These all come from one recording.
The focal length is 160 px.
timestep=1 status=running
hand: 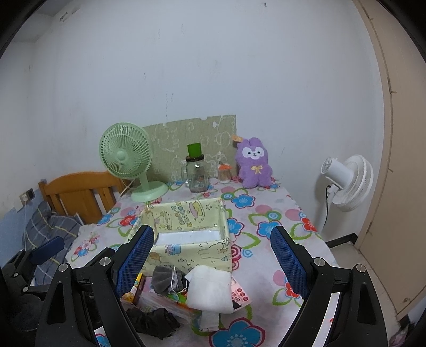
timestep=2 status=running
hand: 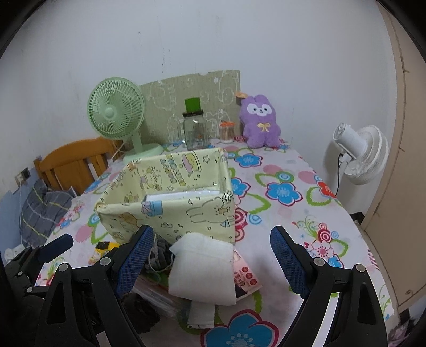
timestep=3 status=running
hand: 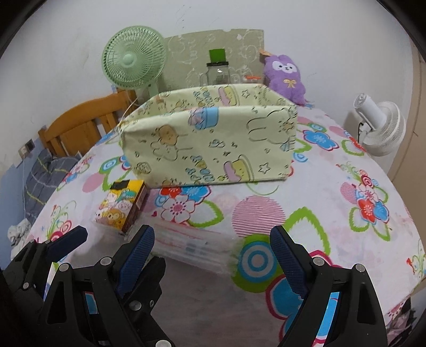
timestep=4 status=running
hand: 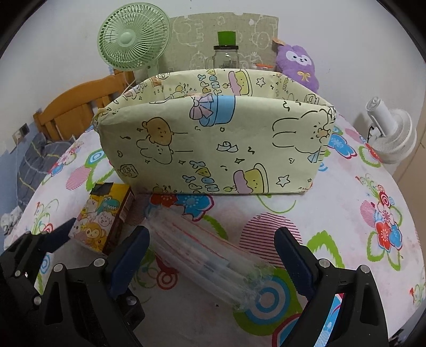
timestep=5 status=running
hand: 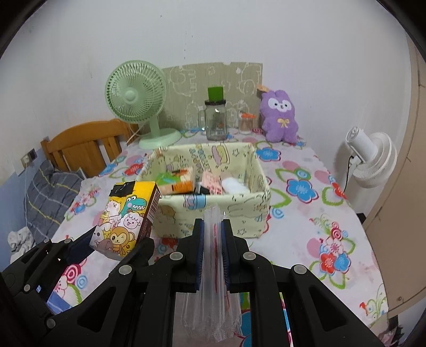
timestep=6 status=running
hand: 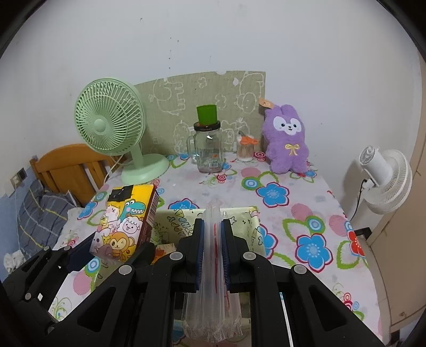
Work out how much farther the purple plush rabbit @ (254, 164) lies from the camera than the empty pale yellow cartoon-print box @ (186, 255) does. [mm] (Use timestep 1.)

About 362 millimetres.

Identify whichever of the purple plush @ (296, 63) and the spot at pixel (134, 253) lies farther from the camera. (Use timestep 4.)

Farther: the purple plush @ (296, 63)

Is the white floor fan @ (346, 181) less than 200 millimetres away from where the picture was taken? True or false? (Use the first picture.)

False

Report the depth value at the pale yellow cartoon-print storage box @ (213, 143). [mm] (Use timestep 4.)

It's roughly 115 millimetres from the lens.

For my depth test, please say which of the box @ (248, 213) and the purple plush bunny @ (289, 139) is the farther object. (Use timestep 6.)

Farther: the purple plush bunny

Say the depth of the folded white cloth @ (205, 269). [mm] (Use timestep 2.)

Maybe 160 millimetres.

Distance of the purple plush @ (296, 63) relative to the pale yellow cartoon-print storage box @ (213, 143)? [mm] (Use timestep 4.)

Straight line: 482 millimetres.

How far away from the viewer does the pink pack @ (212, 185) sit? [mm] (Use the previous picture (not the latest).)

291 millimetres, roughly.

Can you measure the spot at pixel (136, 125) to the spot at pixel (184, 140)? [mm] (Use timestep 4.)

The distance is about 36 millimetres.

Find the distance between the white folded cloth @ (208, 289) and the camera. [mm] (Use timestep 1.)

The white folded cloth @ (208, 289) sits about 220 millimetres away.

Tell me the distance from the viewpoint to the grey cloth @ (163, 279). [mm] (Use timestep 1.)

234 millimetres.

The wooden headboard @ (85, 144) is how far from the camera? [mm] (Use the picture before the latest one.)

Somewhere near 727 millimetres.

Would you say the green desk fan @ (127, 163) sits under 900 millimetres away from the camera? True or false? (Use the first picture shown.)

True

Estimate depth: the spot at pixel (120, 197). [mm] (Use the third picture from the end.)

Roughly 140 millimetres from the viewpoint.

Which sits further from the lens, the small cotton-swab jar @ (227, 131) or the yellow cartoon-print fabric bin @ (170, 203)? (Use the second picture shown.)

The farther one is the small cotton-swab jar.

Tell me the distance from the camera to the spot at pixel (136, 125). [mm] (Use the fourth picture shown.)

It's 102 millimetres away.

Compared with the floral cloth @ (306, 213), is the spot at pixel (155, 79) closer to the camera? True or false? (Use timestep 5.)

False

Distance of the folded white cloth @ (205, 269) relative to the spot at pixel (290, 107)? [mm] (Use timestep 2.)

roughly 691 millimetres

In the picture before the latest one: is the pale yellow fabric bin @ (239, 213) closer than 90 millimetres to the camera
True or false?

False

